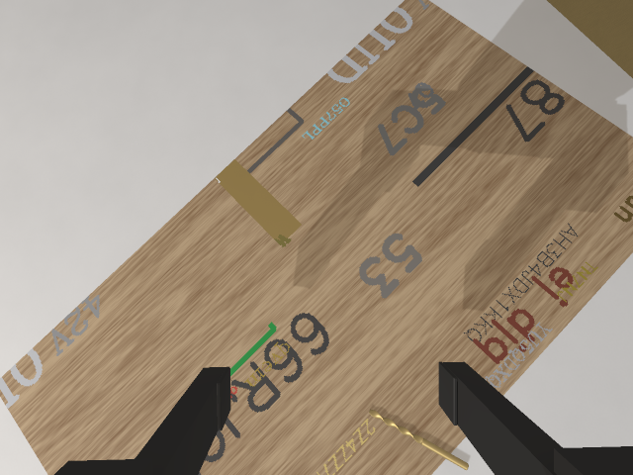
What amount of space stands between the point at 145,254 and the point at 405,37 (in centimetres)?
22.4

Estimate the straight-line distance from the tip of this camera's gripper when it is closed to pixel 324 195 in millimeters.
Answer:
113

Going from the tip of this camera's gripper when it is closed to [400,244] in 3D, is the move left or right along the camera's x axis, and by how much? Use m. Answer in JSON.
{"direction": "right", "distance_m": 0.041}

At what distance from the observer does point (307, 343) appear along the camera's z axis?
205 millimetres

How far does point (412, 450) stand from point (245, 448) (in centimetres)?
8.9

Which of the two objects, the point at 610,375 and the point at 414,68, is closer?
the point at 610,375

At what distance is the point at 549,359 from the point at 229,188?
20.8 cm

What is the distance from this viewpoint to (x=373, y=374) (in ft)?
0.647

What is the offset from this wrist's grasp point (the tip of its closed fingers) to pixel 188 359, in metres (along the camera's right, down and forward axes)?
(-0.083, 0.007, 0.054)

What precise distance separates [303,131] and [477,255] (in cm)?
13.3

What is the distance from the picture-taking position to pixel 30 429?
0.695 feet

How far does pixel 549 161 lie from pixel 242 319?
8.04 inches

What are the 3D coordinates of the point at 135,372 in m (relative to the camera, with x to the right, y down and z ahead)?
(-0.107, 0.080, 0.213)

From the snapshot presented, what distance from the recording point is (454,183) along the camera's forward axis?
21.7 centimetres

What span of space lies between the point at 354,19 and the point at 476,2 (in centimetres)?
8.3

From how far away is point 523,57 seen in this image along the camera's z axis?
0.758ft

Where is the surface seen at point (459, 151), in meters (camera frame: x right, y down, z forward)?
(0.088, -0.053, 0.221)

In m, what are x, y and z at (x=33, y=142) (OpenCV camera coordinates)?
(-0.205, -0.068, 0.260)

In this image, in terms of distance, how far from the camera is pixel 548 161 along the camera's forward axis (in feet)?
0.700

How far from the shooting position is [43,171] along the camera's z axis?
25.3cm

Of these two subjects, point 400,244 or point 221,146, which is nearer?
point 400,244

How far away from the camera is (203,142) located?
0.243 metres

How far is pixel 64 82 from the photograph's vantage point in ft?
0.883
